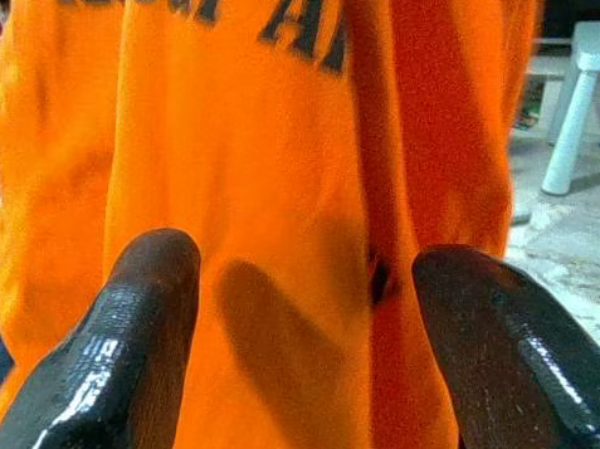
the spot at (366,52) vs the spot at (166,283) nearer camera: the spot at (166,283)
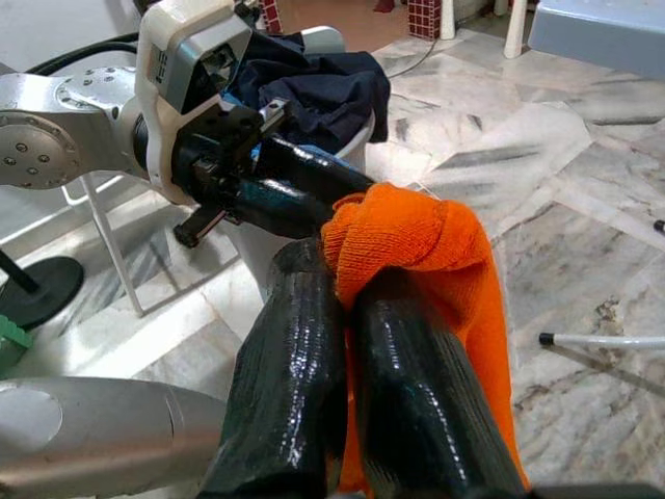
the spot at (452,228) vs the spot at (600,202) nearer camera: the spot at (452,228)
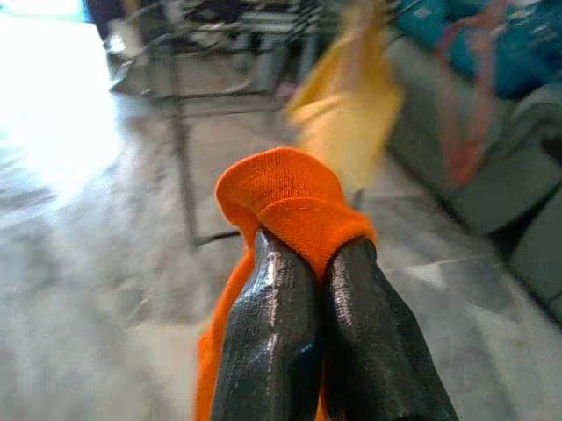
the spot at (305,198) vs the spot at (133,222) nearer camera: the spot at (305,198)
